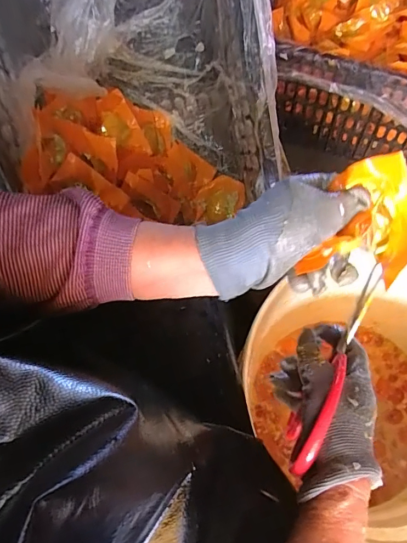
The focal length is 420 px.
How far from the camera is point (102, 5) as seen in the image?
56.9 cm

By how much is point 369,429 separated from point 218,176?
0.505m

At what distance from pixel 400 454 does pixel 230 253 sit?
46.7 cm

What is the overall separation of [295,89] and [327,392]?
0.715m

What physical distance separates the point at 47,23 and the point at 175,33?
172 millimetres

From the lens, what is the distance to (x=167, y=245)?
30.1 centimetres

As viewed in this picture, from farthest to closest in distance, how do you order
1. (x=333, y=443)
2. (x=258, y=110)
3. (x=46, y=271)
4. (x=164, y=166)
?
1. (x=164, y=166)
2. (x=258, y=110)
3. (x=46, y=271)
4. (x=333, y=443)

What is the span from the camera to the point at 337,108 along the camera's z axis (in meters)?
0.833

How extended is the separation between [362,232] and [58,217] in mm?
225

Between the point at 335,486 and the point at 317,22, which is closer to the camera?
the point at 335,486

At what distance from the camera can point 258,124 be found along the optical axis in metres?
0.485

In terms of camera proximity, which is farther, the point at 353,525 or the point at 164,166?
the point at 164,166

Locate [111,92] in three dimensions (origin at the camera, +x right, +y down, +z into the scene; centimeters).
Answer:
(-12.6, -24.5, 60.8)

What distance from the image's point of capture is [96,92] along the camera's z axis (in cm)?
59.3

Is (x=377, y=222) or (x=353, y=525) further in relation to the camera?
(x=377, y=222)

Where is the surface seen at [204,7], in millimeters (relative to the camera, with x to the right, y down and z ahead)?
(4, -353, 587)

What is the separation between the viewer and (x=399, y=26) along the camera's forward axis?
775mm

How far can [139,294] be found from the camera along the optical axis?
32.5 cm

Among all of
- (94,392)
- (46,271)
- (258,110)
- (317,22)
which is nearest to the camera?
(94,392)

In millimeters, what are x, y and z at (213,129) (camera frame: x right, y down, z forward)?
(19, -227, 688)

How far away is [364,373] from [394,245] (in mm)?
106

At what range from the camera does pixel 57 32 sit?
1.938 feet

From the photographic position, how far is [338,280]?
335 millimetres
